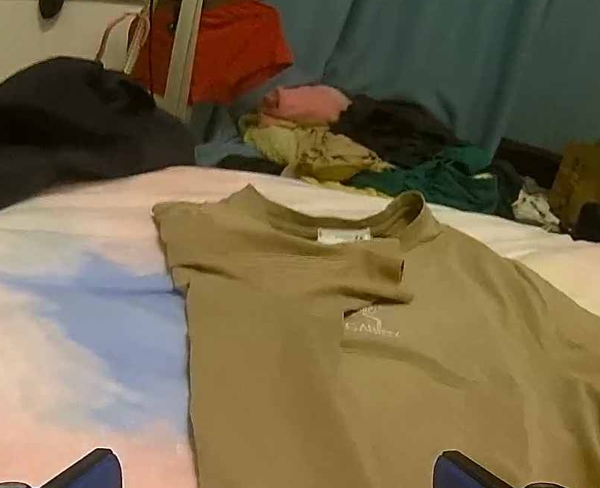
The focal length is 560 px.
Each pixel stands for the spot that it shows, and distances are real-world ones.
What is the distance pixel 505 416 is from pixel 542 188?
1.54m

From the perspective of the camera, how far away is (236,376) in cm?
35.8

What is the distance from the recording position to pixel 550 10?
171.6cm

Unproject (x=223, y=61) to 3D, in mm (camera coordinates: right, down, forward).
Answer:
(-169, -419, 1236)

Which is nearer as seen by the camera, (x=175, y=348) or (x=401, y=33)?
(x=175, y=348)

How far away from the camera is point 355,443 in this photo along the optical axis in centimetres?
32.6

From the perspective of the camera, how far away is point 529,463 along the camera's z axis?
0.36m

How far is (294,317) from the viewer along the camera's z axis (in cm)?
41.8

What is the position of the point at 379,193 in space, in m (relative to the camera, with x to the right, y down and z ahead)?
(0.179, -0.117, 1.284)

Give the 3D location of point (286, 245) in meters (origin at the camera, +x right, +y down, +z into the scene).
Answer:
(-0.012, 0.002, 0.515)

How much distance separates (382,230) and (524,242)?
10.72 inches

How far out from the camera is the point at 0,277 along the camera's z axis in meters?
0.41

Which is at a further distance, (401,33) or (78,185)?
(401,33)

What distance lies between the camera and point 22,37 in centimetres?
159.6

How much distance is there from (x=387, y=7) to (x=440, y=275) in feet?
4.21

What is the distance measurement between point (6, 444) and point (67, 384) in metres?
0.06

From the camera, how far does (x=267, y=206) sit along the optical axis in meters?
0.57

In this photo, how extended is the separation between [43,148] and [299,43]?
114.5cm

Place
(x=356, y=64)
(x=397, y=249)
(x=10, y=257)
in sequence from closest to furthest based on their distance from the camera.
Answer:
(x=10, y=257)
(x=397, y=249)
(x=356, y=64)

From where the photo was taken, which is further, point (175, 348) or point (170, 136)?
point (170, 136)

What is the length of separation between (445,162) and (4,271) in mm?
1179

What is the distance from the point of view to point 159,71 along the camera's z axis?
3.878ft

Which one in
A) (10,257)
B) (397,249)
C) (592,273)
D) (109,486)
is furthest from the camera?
(592,273)
